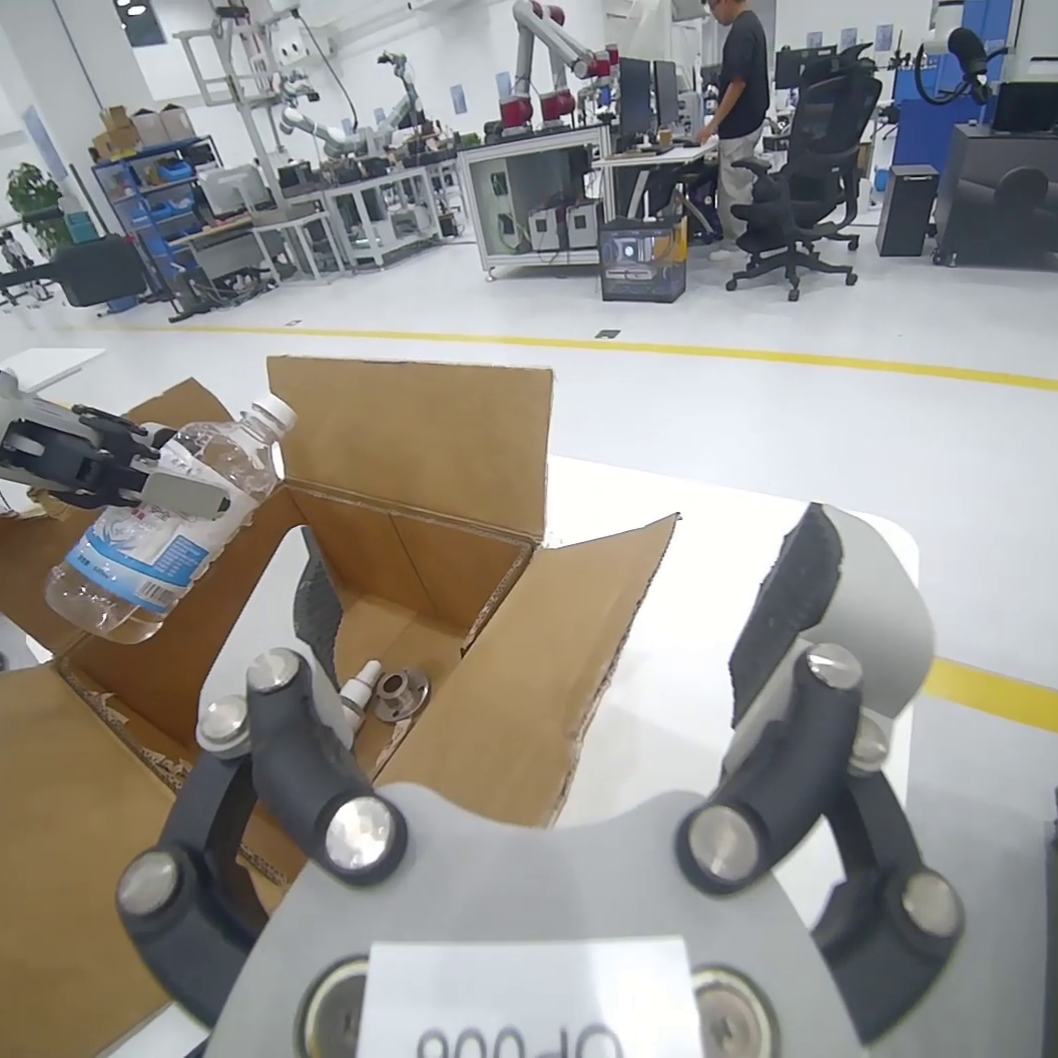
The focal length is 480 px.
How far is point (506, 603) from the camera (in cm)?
30.6
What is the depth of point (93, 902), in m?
0.18
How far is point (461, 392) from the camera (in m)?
0.34
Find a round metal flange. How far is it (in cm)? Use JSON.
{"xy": [404, 692], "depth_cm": 43.0}
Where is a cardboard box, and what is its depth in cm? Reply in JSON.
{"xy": [413, 468], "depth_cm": 38.9}
